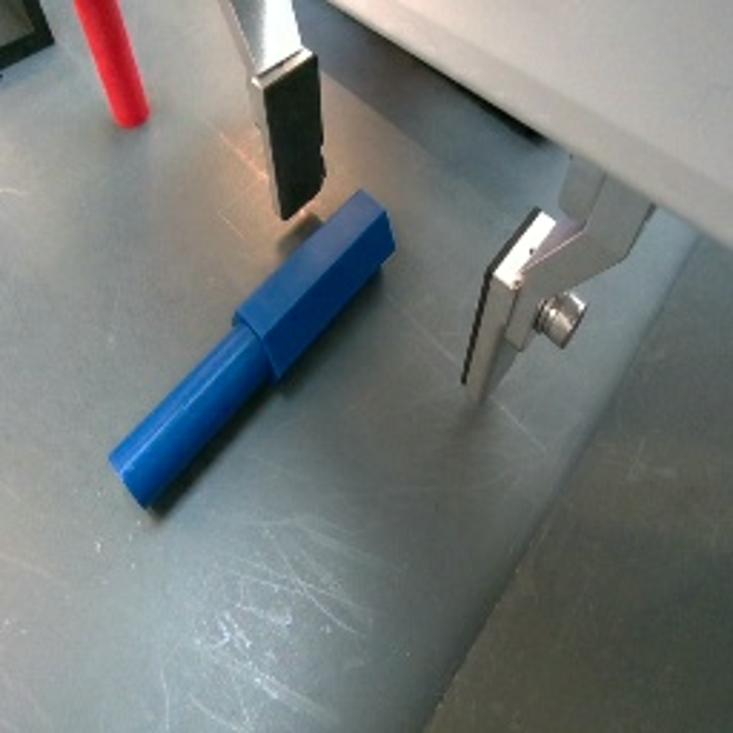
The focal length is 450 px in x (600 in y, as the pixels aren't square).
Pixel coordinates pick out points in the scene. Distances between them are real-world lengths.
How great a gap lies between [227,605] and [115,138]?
15.9cm

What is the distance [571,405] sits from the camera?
5.66 inches

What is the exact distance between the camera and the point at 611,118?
60 mm

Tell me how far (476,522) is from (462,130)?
13.6 cm

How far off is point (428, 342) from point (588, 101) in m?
0.094

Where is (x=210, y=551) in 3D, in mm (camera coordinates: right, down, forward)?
(-40, 38, 121)

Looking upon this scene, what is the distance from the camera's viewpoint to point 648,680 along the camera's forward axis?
8.0 centimetres

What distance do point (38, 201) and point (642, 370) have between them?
8.73 inches

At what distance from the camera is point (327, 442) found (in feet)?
0.445

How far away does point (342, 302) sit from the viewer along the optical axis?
144mm

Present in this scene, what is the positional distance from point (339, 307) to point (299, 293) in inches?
0.61

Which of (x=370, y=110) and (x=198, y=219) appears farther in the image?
(x=370, y=110)

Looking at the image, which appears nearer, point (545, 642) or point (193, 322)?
point (545, 642)

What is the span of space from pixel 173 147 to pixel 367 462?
0.135 m

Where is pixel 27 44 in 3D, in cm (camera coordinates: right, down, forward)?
(-15.8, -11.6, 21.2)

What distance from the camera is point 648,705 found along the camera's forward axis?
77 mm

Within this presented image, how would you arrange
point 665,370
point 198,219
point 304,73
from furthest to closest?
point 198,219 → point 304,73 → point 665,370

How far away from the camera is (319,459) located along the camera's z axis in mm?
133

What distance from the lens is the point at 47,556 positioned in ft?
0.391

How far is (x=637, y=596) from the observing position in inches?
3.57

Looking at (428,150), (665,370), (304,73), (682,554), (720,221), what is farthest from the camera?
(428,150)

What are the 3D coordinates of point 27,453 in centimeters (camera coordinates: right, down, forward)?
(-9.8, 2.0, 13.1)

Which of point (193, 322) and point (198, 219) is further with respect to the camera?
point (198, 219)
